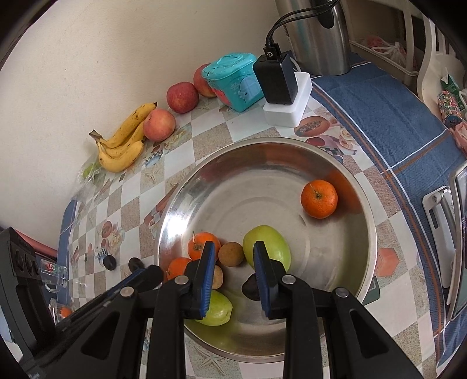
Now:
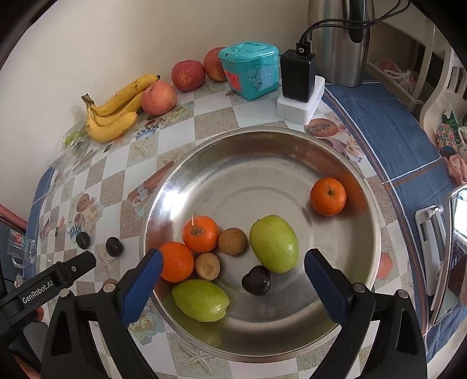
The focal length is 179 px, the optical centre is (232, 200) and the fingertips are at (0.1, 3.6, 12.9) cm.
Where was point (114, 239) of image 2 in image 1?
[135, 259]
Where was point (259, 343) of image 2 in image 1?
[261, 344]
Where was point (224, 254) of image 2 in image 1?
[226, 266]
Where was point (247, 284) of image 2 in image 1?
[246, 291]
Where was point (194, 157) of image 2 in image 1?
[192, 180]
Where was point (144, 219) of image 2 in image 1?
[156, 240]
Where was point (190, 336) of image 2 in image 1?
[201, 340]
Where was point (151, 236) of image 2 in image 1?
[163, 254]
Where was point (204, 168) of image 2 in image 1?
[204, 188]
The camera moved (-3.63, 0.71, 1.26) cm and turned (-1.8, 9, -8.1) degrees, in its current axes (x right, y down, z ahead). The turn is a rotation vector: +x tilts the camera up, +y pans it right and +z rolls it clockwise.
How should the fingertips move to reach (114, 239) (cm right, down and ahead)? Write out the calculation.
Match in image 1: (135, 259)
Lens distortion: too large to triangulate
Estimated depth ≈ 19.6 cm
Right of the camera ≈ -15.6 cm
Down from the camera ≈ 5.2 cm
From the fingertips = (right, down, depth) - fingertips = (-15.6, 5.2, 19.6) - (0.1, 3.6, 12.9) = (-15.7, 1.6, 6.7) cm
Would the fingertips close on that exact spot? no
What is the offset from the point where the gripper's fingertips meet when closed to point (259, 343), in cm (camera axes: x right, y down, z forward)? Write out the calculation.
Match in image 1: (261, 344)
Lens distortion: too large to triangulate
Estimated depth ≈ 11.7 cm
Right of the camera ≈ 2.3 cm
Down from the camera ≈ 12.3 cm
From the fingertips = (right, down, depth) - fingertips = (2.3, 12.3, 11.7) - (0.1, 3.6, 12.9) = (2.2, 8.7, -1.2) cm
Would the fingertips close on that exact spot? no
